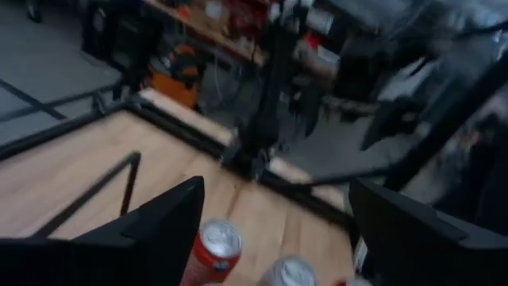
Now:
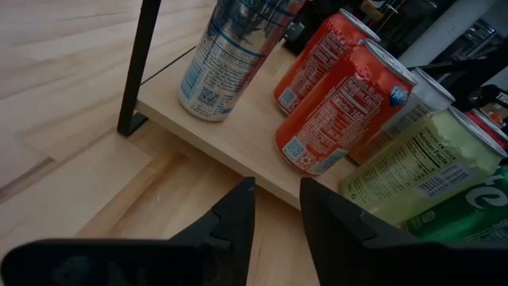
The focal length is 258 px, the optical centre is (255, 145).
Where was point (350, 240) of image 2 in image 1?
on the gripper
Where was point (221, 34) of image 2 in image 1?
out of view
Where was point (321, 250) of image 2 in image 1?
on the gripper
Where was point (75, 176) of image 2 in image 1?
out of view
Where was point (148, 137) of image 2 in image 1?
out of view
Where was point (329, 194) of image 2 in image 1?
on the gripper
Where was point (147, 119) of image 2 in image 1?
out of view
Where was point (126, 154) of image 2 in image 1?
out of view
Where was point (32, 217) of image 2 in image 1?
out of view
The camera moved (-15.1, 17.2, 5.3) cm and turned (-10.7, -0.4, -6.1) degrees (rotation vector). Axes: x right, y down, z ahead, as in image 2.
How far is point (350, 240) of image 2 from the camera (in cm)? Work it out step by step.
In image 1: it moves with the camera, so can't triangulate
Estimated depth: about 6.3 cm
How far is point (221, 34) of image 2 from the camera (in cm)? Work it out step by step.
In image 1: out of view, so can't triangulate
Estimated depth: about 18.2 cm
